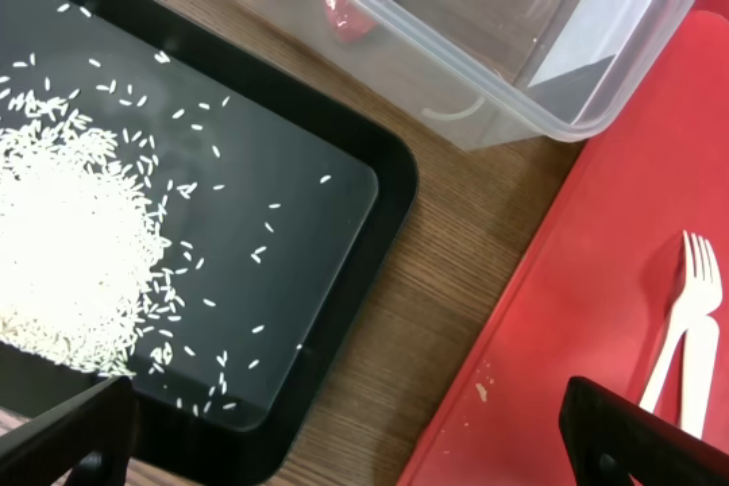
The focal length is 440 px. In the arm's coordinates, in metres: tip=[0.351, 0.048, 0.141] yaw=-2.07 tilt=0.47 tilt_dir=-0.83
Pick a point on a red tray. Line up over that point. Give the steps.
Red tray: pixel (681, 170)
Spot straight below the gripper: (306, 299)
Offset right in the image ≈ 0.239 m
Offset up in the image ≈ 0.081 m
Image right, in the arm's axes = (cos(yaw), sin(yaw)) = (cos(-2.07), sin(-2.07)) = (-0.479, -0.878)
Image up, in the arm's axes = (-sin(yaw), cos(yaw)) = (0.878, -0.479)
Move = offset right * image right + offset up * image up = 0.239 * (-0.479, -0.878) + 0.081 * (0.878, -0.479) = (-0.043, -0.249) m
New position = tip + move = (0.351, 0.048) + (-0.043, -0.249) = (0.308, -0.201) m
Length of the move = sqrt((-0.043)^2 + (-0.249)^2) = 0.253 m
Lined up to begin with (within 0.02 m)? 0.253 >= 0.02, so no
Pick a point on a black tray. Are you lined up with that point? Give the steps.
Black tray: pixel (222, 450)
Spot straight below the gripper: (306, 299)
Offset right in the image ≈ -0.044 m
Offset up in the image ≈ -0.075 m
Image right, in the arm's axes = (cos(yaw), sin(yaw)) = (cos(-2.07), sin(-2.07)) = (-0.479, -0.878)
Image up, in the arm's axes = (-sin(yaw), cos(yaw)) = (0.878, -0.479)
Move = offset right * image right + offset up * image up = -0.044 * (-0.479, -0.878) + (-0.075) * (0.878, -0.479) = (-0.045, 0.075) m
New position = tip + move = (0.351, 0.048) + (-0.045, 0.075) = (0.306, 0.123) m
Length of the move = sqrt((-0.045)^2 + 0.075^2) = 0.087 m
Lined up (within 0.02 m)? 0.087 >= 0.02, so no
